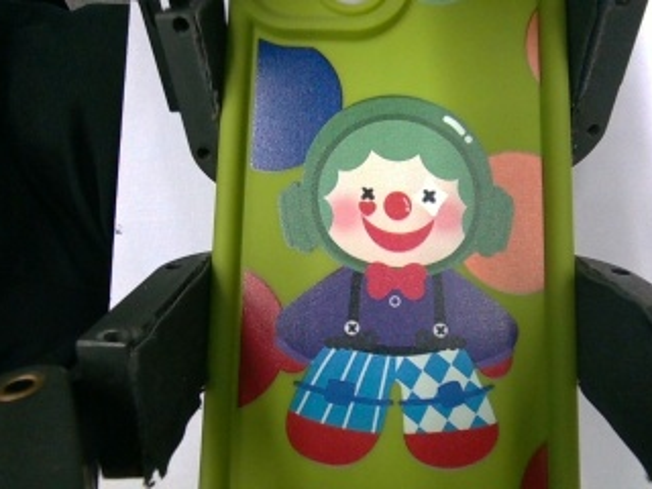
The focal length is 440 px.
<question>distance the surface at 640,386 and the surface at 290,306
Roughly is fine. Tell me briefly.</question>
<answer>Straight line: 6cm.</answer>
<question>What's the depth to the surface at 353,408? Roughly is fine. Tell me briefly.</question>
<answer>Around 8cm.</answer>
<question>If you measured straight from the surface at 557,143 to the surface at 353,200 with a ruler, what would you get? Roughly is fine. Tell me briefly.</question>
<answer>I'd say 4cm.</answer>
<question>Estimate depth: the surface at 557,143. Roughly is fine. Tell me briefly.</question>
<answer>It's 8cm away.</answer>
<question>So how far is the surface at 549,210 from the surface at 457,265? Roughly is fine. Tell me briefly.</question>
<answer>approx 2cm</answer>
<question>Depth of the surface at 549,210 from the viewer? Roughly is fine. Tell me briefly.</question>
<answer>About 8cm from the camera.</answer>
<question>Where along the depth axis is the surface at 457,265, counting from the camera? Roughly is fine. Tell me briefly.</question>
<answer>It's roughly 8cm from the lens.</answer>
